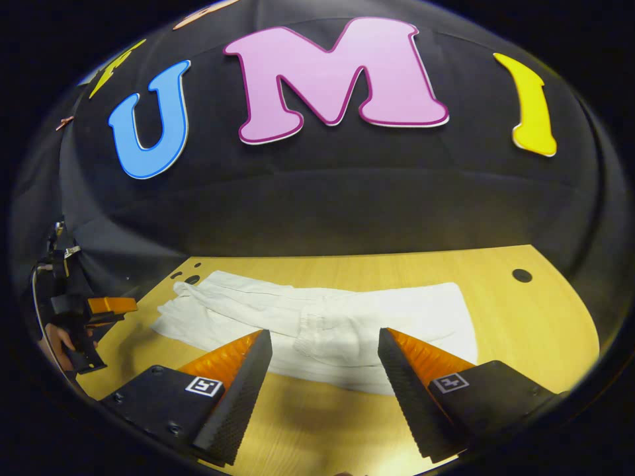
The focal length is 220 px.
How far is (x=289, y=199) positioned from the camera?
44.9cm

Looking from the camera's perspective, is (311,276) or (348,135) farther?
(311,276)

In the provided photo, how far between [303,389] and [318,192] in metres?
0.409

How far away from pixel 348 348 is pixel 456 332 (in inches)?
6.85

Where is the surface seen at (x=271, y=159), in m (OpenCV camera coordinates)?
(-0.090, -0.176, 0.385)

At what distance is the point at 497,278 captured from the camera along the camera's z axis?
34.8 centimetres

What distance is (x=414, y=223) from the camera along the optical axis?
443mm

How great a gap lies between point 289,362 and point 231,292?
259 millimetres

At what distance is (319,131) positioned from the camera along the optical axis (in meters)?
0.336

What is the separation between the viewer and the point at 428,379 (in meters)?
0.069

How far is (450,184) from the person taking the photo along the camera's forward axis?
0.361m

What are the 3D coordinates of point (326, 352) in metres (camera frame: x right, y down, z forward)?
(0.014, 0.201, 0.283)

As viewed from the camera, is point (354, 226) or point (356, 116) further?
point (354, 226)

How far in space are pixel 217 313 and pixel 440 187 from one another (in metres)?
0.585

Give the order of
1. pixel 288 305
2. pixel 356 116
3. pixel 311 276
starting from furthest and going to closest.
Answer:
pixel 311 276
pixel 288 305
pixel 356 116

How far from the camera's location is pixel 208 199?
18.49 inches

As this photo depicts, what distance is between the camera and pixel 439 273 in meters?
0.425
